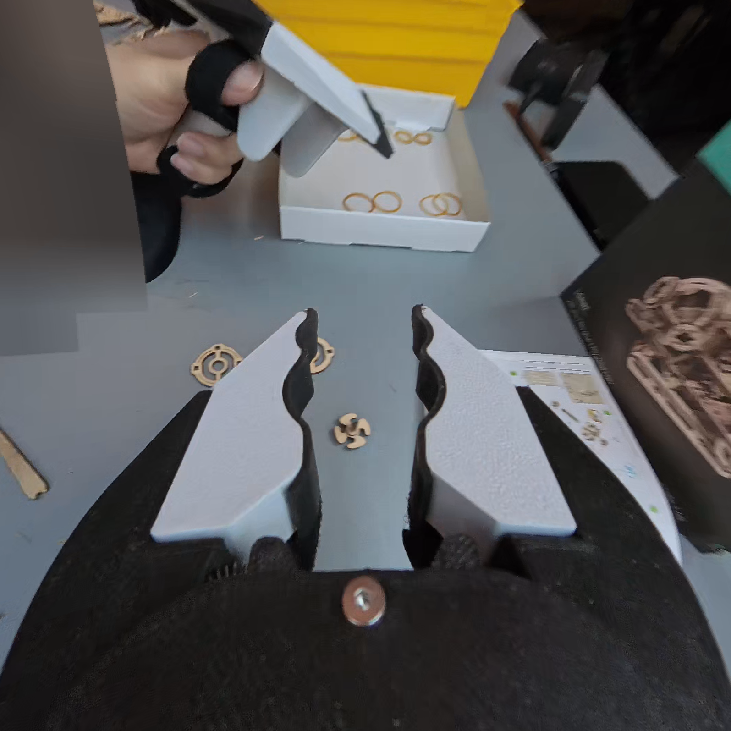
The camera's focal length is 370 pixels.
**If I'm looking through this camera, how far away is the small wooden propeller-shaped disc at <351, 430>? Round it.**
23 centimeters

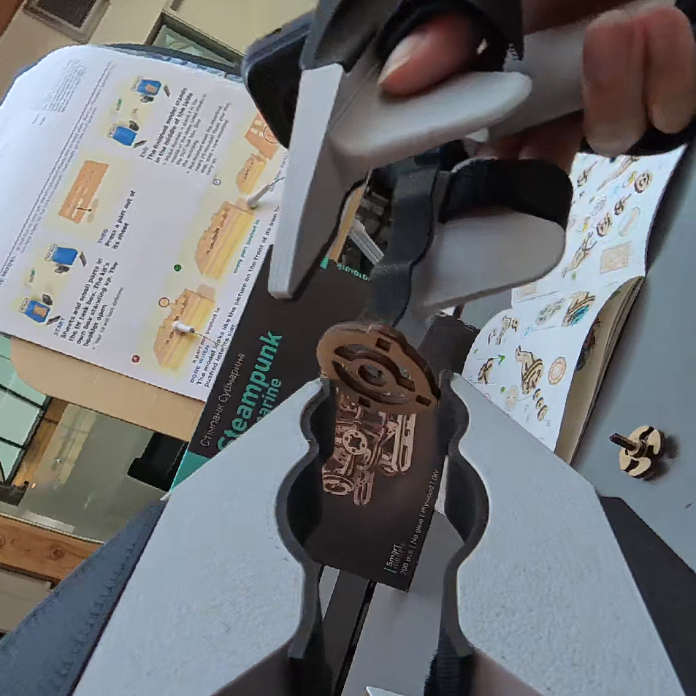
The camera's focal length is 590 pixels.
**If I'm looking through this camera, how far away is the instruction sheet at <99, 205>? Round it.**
55 centimeters

